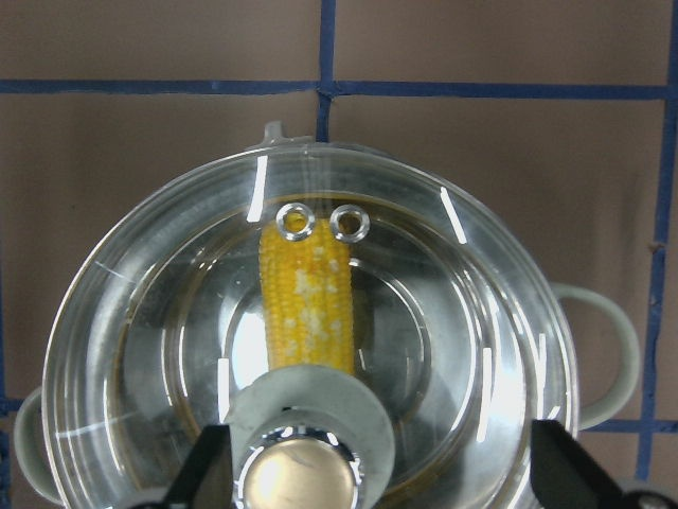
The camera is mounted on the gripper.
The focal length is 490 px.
[INFO] which nearer point (x=262, y=329) vs point (x=302, y=370): Point (x=302, y=370).
[INFO] point (x=592, y=336) vs point (x=545, y=322) nearer: Point (x=545, y=322).
[INFO] sensor-to-point (x=31, y=334) distance: 370mm.
[INFO] point (x=519, y=462) camera depth: 242mm.
[INFO] point (x=471, y=343) range from camera: 302mm.
[INFO] Distance (point (x=302, y=370), point (x=592, y=336)): 255mm.
